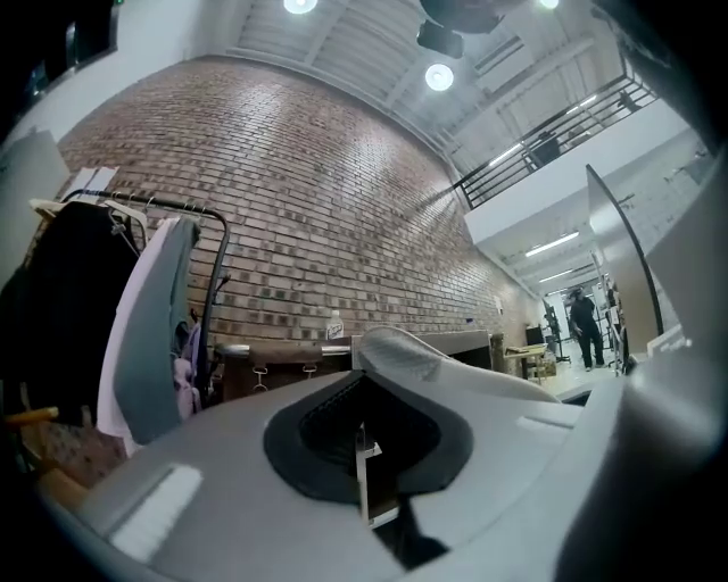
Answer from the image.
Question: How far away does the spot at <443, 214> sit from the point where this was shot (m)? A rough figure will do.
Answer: About 2.2 m

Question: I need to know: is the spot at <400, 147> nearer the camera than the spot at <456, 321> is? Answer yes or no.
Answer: No

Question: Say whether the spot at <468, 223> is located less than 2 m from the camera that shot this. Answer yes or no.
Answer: No

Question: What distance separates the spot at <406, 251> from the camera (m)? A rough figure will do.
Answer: About 1.4 m

